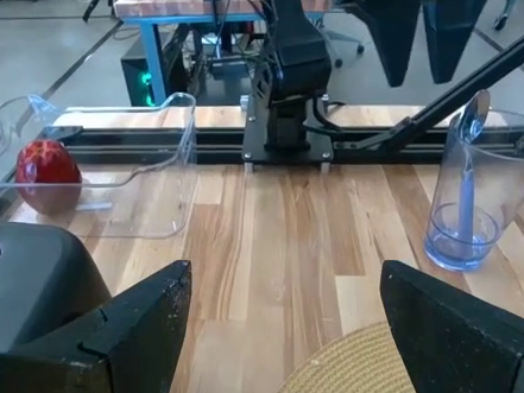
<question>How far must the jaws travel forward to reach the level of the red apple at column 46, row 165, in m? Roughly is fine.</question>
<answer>0.34 m</answer>
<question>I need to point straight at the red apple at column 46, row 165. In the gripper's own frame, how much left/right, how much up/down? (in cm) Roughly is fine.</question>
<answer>left 25 cm / down 5 cm</answer>
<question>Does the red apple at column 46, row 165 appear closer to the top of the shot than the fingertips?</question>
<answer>yes</answer>
